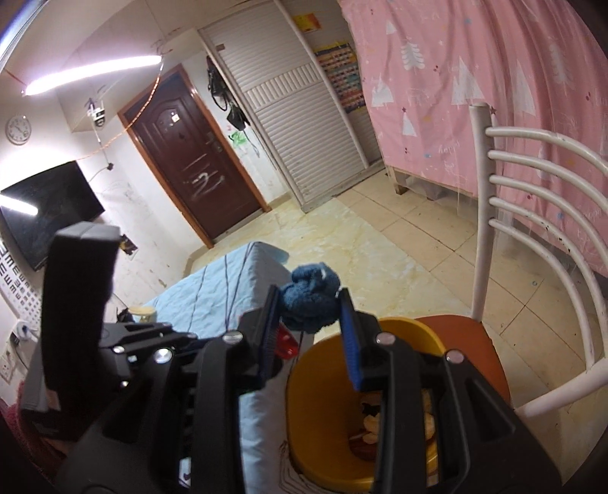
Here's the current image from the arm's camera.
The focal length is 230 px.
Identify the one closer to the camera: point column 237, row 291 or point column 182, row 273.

Point column 237, row 291

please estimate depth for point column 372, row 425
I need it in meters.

0.316 metres

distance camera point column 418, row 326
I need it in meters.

0.261 metres

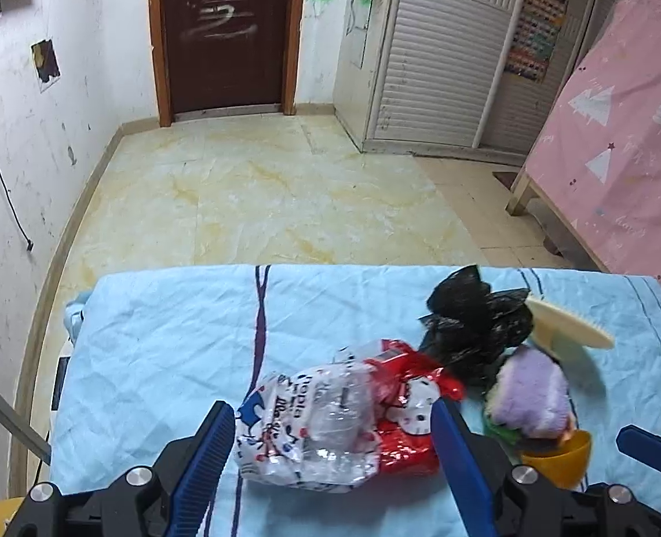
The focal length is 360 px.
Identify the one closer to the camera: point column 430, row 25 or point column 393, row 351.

Point column 393, row 351

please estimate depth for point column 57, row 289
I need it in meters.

1.093 metres

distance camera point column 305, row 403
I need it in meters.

0.140 metres

